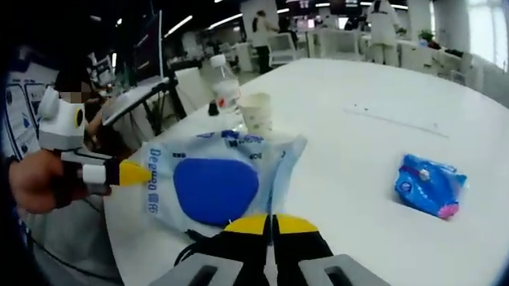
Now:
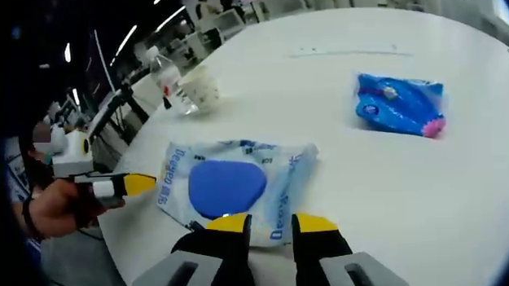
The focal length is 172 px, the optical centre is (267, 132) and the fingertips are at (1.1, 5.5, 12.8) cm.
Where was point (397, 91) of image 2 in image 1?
[430, 175]
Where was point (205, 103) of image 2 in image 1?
[257, 130]
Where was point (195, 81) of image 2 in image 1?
[255, 108]
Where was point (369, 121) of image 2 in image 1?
[401, 196]
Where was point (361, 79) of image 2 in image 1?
[406, 159]
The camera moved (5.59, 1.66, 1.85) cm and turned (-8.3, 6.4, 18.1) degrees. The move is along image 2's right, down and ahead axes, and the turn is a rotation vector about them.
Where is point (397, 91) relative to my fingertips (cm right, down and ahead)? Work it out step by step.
Same point in image 1: (430, 175)
Lens distortion: too large to triangulate
Estimated depth ≈ 17.1 cm
Right of the camera ≈ 16.8 cm
Down from the camera ≈ -5.3 cm
From the fingertips = (right, down, depth) - fingertips = (16.8, -5.3, 17.1) - (1.1, 5.5, 12.8) = (15.7, -10.8, 4.3) cm
Is that point where the fingertips would close? no
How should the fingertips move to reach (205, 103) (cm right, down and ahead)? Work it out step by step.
Same point in image 1: (257, 130)
Lens distortion: too large to triangulate
Estimated depth ≈ 31.8 cm
Right of the camera ≈ -12.0 cm
Down from the camera ≈ -5.6 cm
From the fingertips = (right, down, depth) - fingertips = (-12.0, -5.6, 31.8) - (1.1, 5.5, 12.8) = (-13.1, -11.1, 19.0) cm
Is that point where the fingertips would close? no
